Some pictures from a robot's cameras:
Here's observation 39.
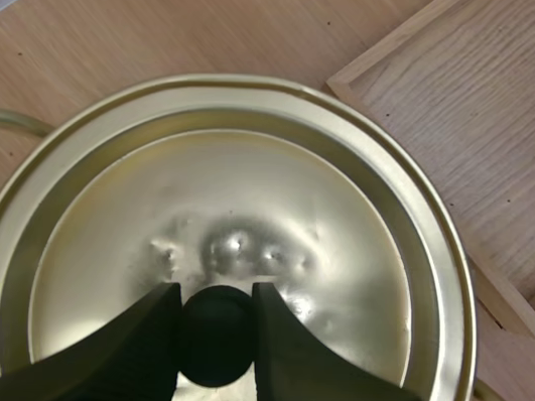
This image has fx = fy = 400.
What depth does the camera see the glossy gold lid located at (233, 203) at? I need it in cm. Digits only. 13.9
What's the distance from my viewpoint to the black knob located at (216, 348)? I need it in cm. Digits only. 11.3
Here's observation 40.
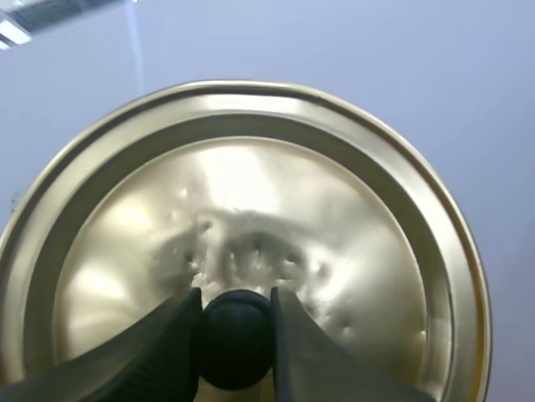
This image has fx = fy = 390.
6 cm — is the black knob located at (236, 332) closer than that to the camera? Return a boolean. false
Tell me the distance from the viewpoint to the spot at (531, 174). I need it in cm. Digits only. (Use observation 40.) 48.1
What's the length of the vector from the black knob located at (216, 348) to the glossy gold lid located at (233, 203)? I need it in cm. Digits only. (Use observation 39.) 4.9
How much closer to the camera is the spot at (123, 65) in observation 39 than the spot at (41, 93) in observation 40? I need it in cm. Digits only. 25.3
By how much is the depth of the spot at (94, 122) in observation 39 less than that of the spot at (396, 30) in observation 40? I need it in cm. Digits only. 36.1
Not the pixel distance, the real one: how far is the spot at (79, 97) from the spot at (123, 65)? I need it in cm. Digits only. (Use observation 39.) 3.0
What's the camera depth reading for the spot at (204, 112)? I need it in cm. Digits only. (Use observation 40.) 14.9
